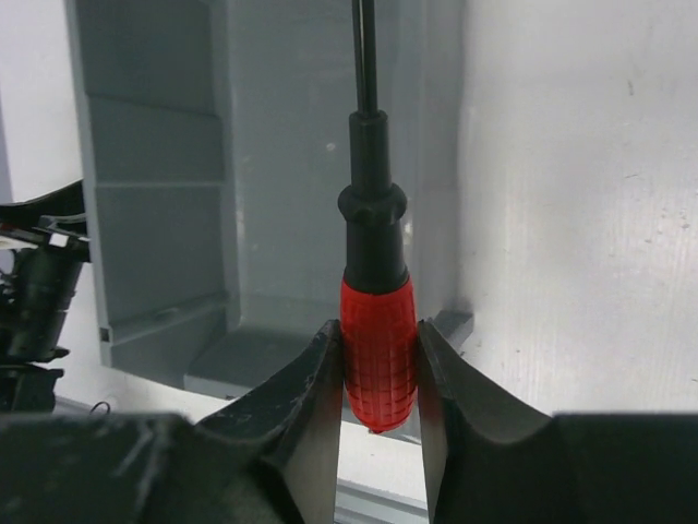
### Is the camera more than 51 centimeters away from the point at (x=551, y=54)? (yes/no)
no

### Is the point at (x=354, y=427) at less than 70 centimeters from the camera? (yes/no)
yes

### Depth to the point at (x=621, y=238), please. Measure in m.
about 0.370 meters

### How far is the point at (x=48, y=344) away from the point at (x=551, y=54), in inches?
about 21.6 inches

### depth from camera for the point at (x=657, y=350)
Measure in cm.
about 37.0 centimeters

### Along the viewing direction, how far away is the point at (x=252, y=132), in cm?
about 51.4 centimeters

